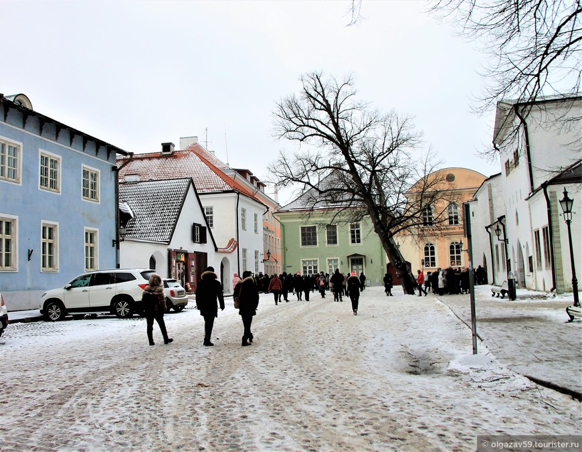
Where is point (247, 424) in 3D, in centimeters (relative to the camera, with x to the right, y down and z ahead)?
(-44, 204, 554)

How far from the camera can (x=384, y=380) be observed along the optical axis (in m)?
7.79

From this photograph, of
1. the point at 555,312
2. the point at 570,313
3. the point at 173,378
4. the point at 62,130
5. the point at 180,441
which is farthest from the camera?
the point at 62,130

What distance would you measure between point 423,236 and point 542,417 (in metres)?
33.2

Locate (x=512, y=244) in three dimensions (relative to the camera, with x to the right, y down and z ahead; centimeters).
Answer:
(1412, 119, 3419)

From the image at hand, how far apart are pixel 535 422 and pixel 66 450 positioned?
462 centimetres

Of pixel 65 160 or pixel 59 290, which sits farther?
pixel 65 160

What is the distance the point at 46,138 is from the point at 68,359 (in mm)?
14683

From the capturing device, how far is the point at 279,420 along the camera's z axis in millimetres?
5641

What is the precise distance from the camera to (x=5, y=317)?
42.0ft

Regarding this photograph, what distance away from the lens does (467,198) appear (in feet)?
195

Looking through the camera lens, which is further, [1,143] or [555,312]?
[1,143]

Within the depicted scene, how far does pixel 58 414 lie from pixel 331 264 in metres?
58.0

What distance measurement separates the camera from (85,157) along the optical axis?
80.5 feet

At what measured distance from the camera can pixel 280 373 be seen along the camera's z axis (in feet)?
27.0

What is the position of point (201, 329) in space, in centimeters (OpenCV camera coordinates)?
(-248, 288, 1489)

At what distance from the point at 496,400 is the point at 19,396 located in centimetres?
606

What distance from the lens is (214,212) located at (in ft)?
151

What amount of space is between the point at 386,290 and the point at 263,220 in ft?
91.3

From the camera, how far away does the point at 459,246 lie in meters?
58.2

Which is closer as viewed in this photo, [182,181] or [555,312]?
[555,312]

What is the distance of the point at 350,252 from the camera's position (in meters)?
63.1

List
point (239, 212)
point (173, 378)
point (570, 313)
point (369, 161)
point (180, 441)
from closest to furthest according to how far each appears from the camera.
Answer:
point (180, 441), point (173, 378), point (570, 313), point (369, 161), point (239, 212)
